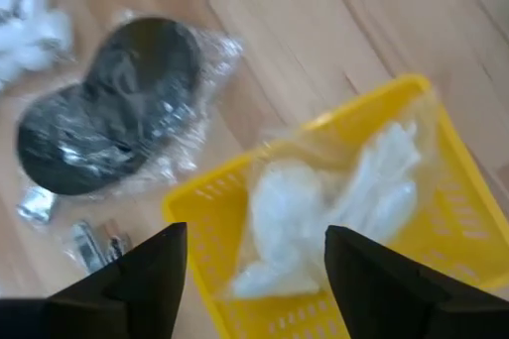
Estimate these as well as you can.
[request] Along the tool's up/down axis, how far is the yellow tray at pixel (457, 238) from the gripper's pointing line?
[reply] Down 1.6 inches.
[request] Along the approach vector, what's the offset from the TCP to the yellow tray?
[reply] 2.5 inches.
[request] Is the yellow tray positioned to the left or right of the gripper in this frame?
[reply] Right.
